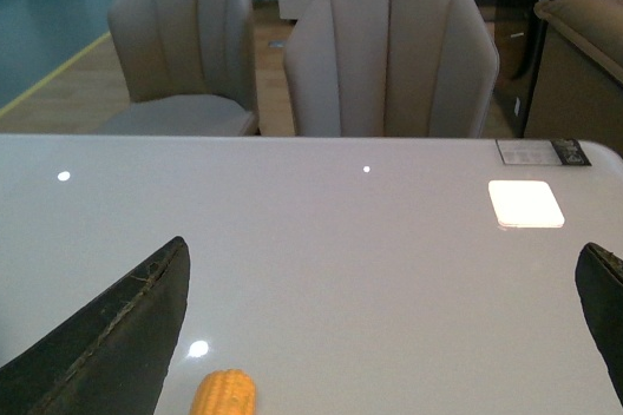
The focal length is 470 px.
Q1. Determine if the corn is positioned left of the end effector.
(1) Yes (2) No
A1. (1)

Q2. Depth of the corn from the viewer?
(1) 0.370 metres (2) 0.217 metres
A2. (1)

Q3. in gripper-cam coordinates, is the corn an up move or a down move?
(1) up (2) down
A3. (2)

